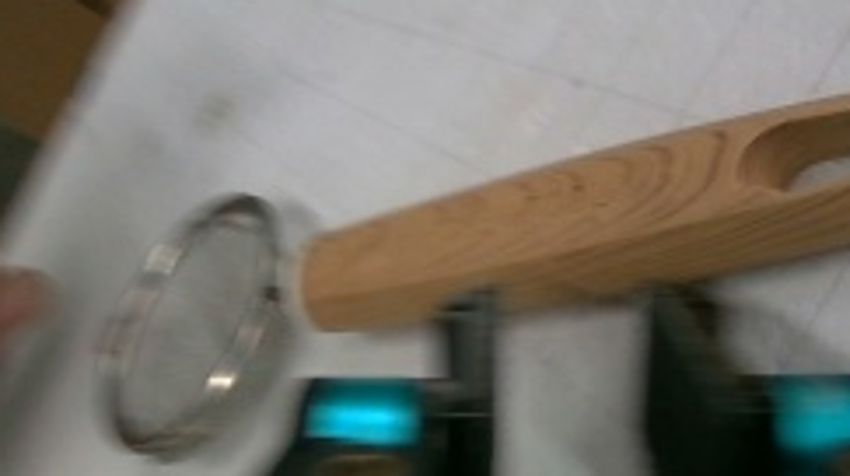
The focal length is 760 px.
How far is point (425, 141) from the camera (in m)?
0.174
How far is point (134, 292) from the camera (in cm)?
25.1
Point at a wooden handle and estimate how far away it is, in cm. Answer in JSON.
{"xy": [673, 208], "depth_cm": 10.2}
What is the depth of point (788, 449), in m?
0.065
